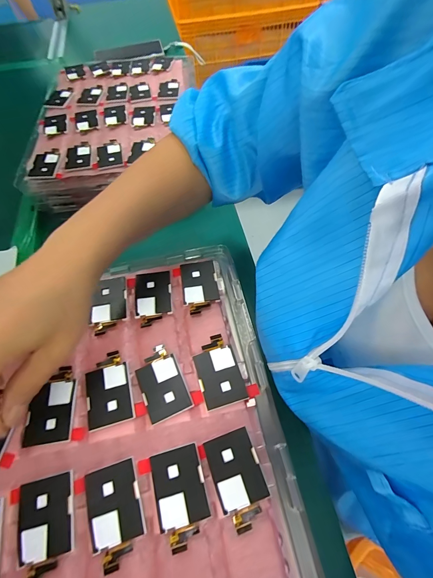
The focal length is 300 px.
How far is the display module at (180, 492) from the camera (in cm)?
20.7
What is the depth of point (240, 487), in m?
0.207
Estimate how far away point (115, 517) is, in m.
0.199
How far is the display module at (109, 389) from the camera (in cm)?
24.5
